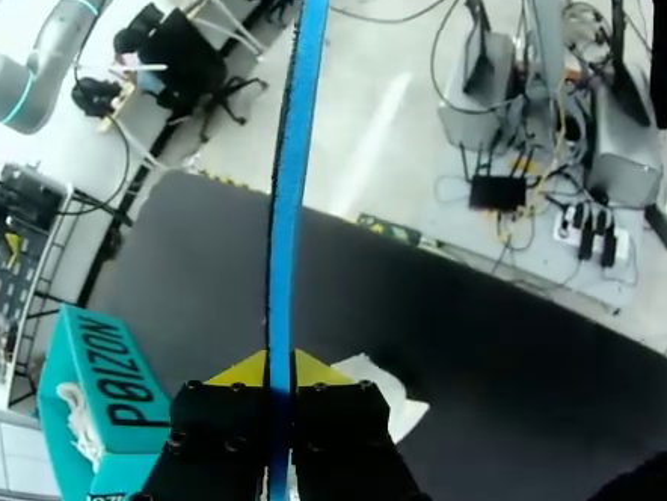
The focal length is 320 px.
The camera is separated from the shoebox near x=109, y=412 by 319 mm.
When pixel x=329, y=77 and pixel x=518, y=92 are compared by camera distance, the farther is pixel x=329, y=77.
Checking pixel x=373, y=317 against pixel x=379, y=118, the one with less depth is pixel x=373, y=317.
Measured from the camera, pixel x=43, y=39 is 252 mm away.
Between pixel x=373, y=317 and the shoebox near x=109, y=412, the distance is 380 mm.
Measured from the camera, the closer of pixel x=361, y=126 and pixel x=426, y=441 is pixel x=426, y=441.
Measured point to point, pixel x=361, y=126 and pixel x=43, y=39 are 1403 mm apart.
